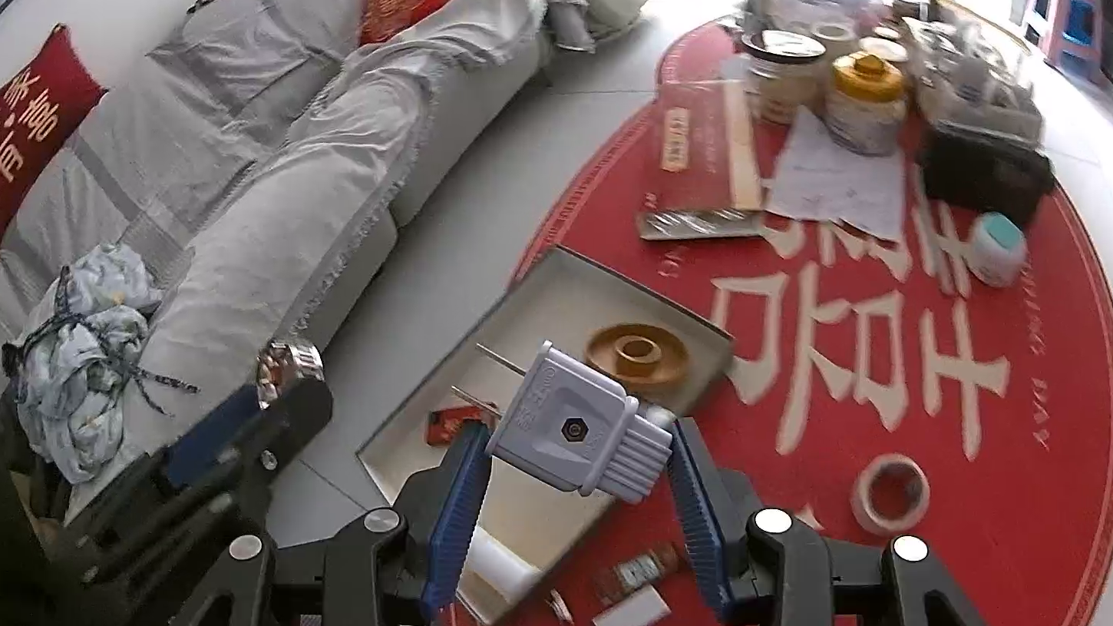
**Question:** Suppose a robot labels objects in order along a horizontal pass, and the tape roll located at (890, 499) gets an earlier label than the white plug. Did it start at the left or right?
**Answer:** Right.

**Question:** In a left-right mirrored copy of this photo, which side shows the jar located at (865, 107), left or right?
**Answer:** Left.

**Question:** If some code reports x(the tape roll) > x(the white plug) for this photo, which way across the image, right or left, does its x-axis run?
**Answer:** Right.

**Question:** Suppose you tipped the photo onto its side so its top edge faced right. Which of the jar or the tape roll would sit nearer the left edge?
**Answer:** The tape roll.

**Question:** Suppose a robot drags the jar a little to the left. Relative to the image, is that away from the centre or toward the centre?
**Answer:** Toward the centre.

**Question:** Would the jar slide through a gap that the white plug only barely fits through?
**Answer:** No.

